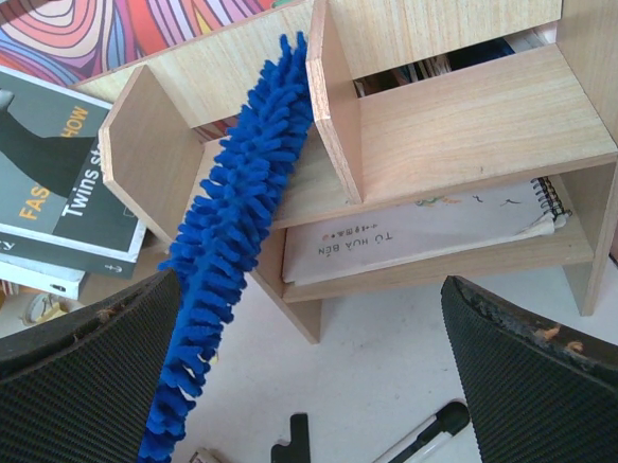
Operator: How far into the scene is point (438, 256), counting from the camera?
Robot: The camera is 42.3 centimetres from point (438, 256).
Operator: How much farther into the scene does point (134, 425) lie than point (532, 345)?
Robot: Looks like 2.6 centimetres.
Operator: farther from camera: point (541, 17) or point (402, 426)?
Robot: Point (402, 426) is more distant.
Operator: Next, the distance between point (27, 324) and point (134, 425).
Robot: About 87.1 centimetres, straight-line.
